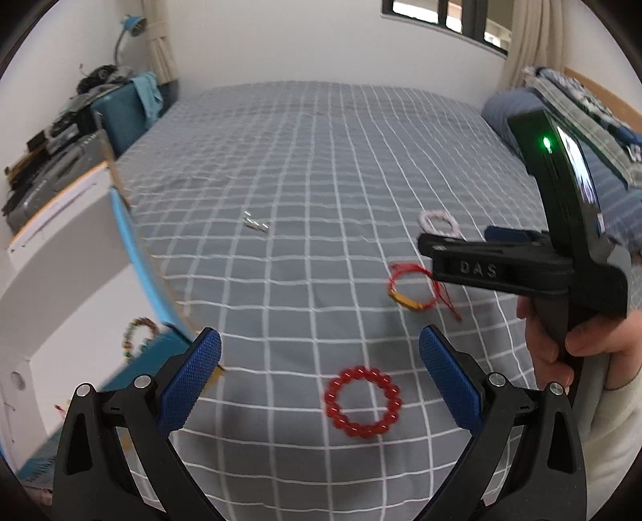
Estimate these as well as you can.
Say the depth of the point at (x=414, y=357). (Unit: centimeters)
Measured from the camera, the point at (x=414, y=357) is 23.1 cm away.

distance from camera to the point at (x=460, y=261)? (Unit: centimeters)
In camera coordinates, the point at (x=460, y=261) has a depth of 12.6 cm.

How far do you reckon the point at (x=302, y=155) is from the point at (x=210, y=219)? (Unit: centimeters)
Between the point at (x=302, y=155) and the point at (x=210, y=219), the distance is 27.2 cm.

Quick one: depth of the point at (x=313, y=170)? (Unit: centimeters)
From the lens, the point at (x=313, y=170) is about 46.8 cm away.

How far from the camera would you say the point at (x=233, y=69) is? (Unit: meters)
The distance from the camera to the point at (x=233, y=69) is 0.829 m.

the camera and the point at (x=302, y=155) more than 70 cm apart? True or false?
False.

